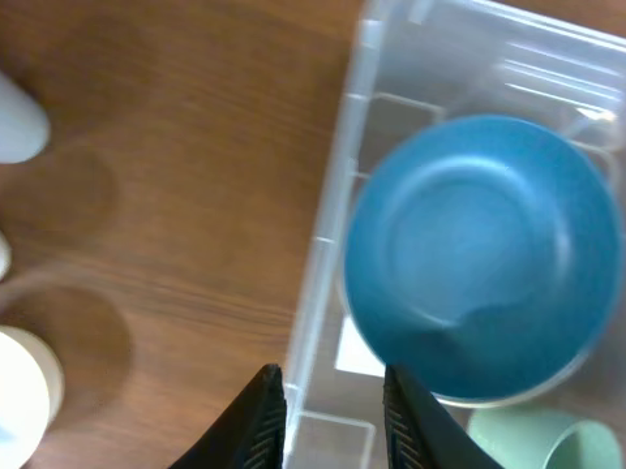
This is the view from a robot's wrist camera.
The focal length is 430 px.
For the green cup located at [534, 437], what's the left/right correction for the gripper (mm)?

149 right

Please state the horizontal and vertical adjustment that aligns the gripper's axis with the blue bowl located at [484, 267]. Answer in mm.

121 right; 106 down

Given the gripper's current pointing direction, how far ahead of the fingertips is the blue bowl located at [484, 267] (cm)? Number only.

23.3

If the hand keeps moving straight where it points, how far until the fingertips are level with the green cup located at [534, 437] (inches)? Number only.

5.8

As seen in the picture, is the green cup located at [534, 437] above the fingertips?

no

